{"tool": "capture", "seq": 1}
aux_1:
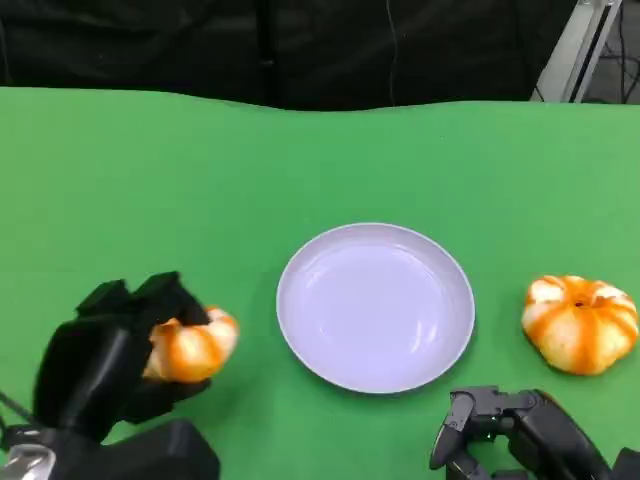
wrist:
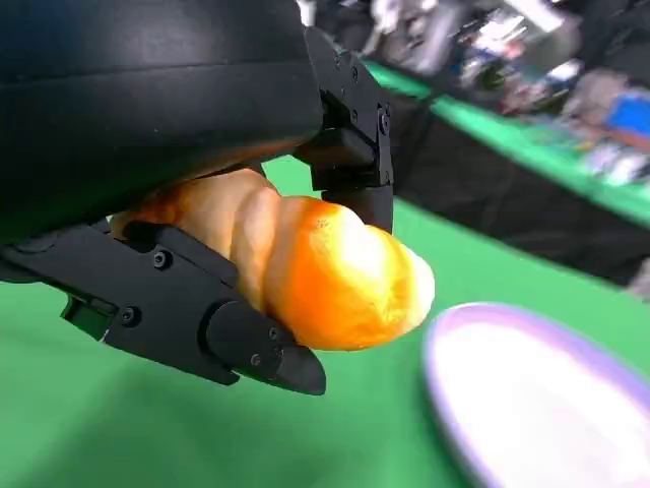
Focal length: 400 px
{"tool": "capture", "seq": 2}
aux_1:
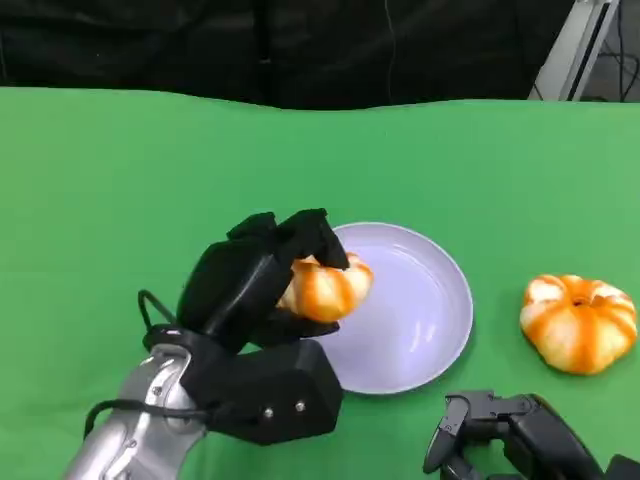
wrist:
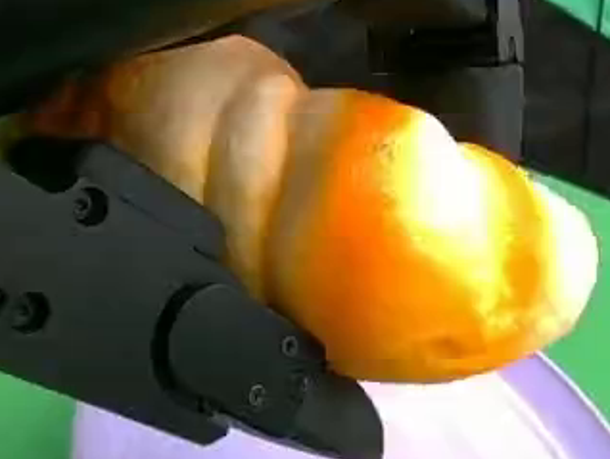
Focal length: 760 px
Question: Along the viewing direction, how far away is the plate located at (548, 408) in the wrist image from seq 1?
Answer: 26.1 cm

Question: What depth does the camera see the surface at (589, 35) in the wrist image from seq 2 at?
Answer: 89.7 cm

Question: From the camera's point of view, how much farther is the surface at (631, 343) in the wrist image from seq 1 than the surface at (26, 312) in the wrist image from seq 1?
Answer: 19.5 cm

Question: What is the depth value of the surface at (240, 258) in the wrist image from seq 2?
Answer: 11.0 cm

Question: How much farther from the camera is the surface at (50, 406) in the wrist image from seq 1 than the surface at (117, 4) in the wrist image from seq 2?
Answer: 9.8 cm

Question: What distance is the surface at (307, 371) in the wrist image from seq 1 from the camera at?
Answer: 11.9 cm

